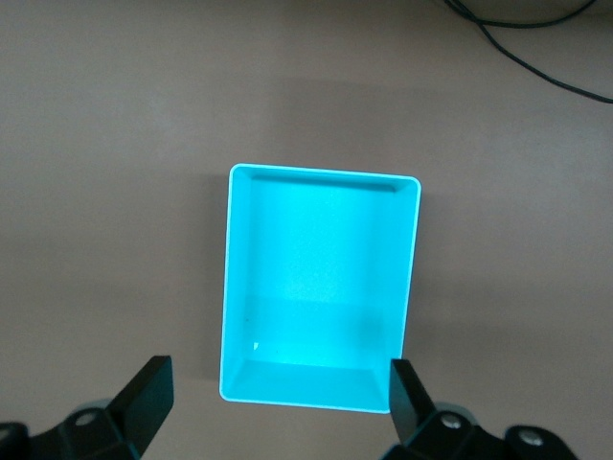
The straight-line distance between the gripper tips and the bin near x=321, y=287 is forty-three centimetres.
